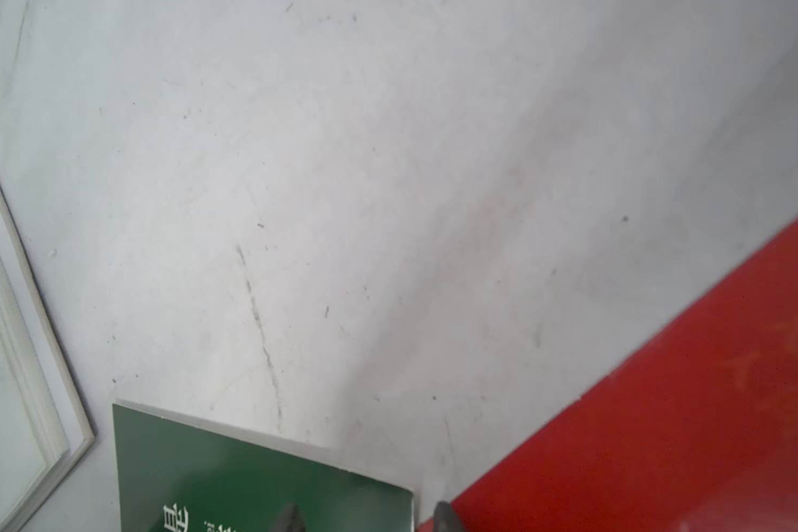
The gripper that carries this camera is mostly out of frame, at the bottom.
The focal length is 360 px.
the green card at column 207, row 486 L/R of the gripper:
Left
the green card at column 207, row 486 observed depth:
140 mm
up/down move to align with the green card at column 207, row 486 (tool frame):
29 mm down
